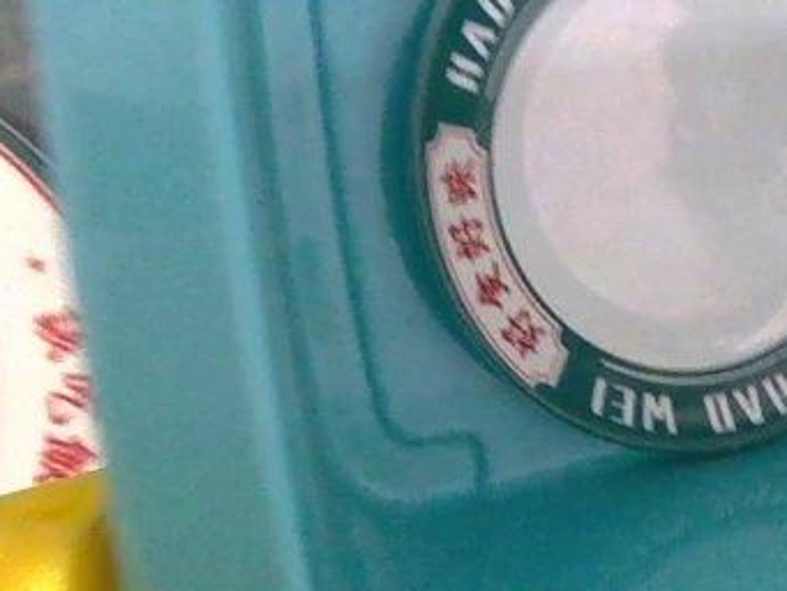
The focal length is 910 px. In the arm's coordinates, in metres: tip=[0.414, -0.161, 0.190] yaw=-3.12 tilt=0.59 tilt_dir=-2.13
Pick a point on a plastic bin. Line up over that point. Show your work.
Plastic bin: pixel (167, 190)
Going straight down, the gripper lands at: (312, 319)
Offset right in the image ≈ -0.033 m
Offset up in the image ≈ 0.033 m
Image right, in the arm's axes = (cos(yaw), sin(yaw)) = (cos(-3.12), sin(-3.12)) = (-1.000, -0.022)
Image up, in the arm's axes = (-sin(yaw), cos(yaw)) = (0.022, -1.000)
Move = offset right × image right + offset up × image up = -0.033 × (-1.000, -0.022) + 0.033 × (0.022, -1.000) = (0.034, -0.032) m
Target = tip + move = (0.414, -0.161) + (0.034, -0.032) = (0.448, -0.193) m
Length of the move = √(0.034² + (-0.032)²) = 0.047 m
Lined up before moving (within 0.02 m)? 0.047 ≥ 0.02, so no
